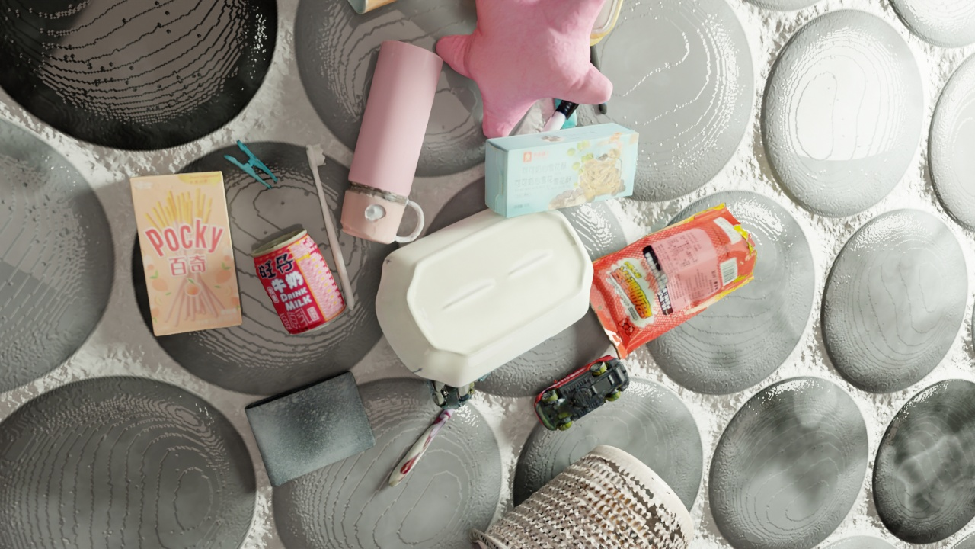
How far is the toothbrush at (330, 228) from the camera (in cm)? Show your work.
Opposite edges: (312, 144), (353, 308)
Actual span across the view ≈ 17.9 cm
Span in the image = √((353 − 312)² + (308 − 144)²) = 169 px
Focal length ≈ 700 px
Depth = focal length × actual span / span in the image = 700 × 17.9 / 169 = 74.1 cm
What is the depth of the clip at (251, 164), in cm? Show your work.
Opposite edges: (237, 141), (277, 182)
Actual span across the view ≈ 5.8 cm
Span in the image = √((277 − 237)² + (182 − 141)²) = 57 px
Depth = focal length × actual span / span in the image = 700 × 5.8 / 57 = 71.2 cm
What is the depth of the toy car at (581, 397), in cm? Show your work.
Opposite edges: (538, 418), (625, 367)
Actual span across the view ≈ 12.2 cm
Span in the image = √((625 − 538)² + (418 − 367)²) = 101 px
Depth = focal length × actual span / span in the image = 700 × 12.2 / 101 = 84.6 cm
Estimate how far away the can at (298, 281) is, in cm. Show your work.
Opposite edges: (274, 238), (320, 327)
Actual span across the view ≈ 10.2 cm
Span in the image = √((320 − 274)² + (327 − 238)²) = 100 px
Depth = focal length × actual span / span in the image = 700 × 10.2 / 100 = 71.4 cm
